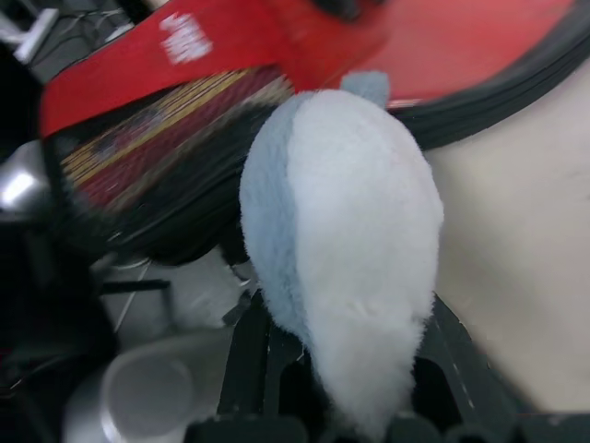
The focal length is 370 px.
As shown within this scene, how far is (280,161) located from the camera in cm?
6.4

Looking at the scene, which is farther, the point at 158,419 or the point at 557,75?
the point at 158,419

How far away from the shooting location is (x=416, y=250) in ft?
0.201

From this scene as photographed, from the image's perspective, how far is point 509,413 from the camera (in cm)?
5.5

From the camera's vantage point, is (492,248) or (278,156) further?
(492,248)

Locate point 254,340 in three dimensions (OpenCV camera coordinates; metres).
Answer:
(-0.007, 0.022, 0.068)

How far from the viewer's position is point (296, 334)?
6.4 centimetres

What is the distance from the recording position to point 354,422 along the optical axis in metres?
0.056

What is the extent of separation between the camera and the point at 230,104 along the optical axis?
0.145 metres

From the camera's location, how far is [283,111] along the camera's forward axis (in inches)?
2.85

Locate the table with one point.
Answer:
(526, 241)

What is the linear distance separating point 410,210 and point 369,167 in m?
0.010

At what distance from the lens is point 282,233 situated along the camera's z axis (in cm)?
6.2

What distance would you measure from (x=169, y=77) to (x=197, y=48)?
0.060 feet

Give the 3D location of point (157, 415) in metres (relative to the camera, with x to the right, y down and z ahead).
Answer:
(-0.093, 0.136, 0.252)

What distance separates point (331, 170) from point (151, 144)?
107 millimetres

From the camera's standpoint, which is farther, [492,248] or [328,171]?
[492,248]
